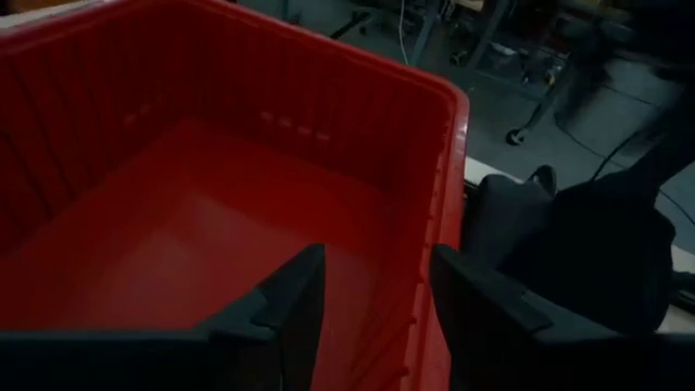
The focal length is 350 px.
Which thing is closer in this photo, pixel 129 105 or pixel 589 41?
pixel 589 41

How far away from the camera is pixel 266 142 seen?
58.6 cm

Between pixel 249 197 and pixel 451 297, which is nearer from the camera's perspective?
pixel 451 297

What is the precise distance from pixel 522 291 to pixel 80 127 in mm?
502

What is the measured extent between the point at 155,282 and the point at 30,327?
10.9 cm

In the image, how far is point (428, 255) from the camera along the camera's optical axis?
0.252 metres

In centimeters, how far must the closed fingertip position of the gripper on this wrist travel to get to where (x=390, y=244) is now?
34.6

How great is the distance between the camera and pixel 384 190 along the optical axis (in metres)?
0.571

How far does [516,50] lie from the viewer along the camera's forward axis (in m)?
2.903

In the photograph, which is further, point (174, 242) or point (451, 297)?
point (174, 242)

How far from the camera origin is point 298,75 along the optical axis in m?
0.497

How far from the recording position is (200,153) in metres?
0.538

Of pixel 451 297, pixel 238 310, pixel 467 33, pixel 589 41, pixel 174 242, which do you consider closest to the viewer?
pixel 238 310

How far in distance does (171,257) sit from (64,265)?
0.105 metres

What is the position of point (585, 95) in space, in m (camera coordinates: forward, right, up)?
(0.338, 0.229, 0.101)

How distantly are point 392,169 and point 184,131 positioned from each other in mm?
338

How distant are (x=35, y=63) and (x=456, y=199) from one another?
16.52 inches

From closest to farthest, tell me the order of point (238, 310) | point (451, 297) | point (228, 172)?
point (238, 310) → point (451, 297) → point (228, 172)

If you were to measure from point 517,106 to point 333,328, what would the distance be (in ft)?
10.353

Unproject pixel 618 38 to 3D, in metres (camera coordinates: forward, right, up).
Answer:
(0.315, 0.243, 0.145)

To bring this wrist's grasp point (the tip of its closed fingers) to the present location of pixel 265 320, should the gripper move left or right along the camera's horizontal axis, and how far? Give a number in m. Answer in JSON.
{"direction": "left", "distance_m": 0.025}

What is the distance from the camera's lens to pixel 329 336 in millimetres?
393

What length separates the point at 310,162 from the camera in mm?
583

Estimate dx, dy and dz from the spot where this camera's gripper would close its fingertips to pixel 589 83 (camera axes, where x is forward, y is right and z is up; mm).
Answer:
(225, 220, 130)

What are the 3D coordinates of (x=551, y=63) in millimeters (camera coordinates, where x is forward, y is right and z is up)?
(3120, 1800, 1211)

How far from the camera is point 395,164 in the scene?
20.92 inches

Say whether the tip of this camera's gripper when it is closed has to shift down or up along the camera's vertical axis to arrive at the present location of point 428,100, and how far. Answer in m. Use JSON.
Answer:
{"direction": "up", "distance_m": 0.147}
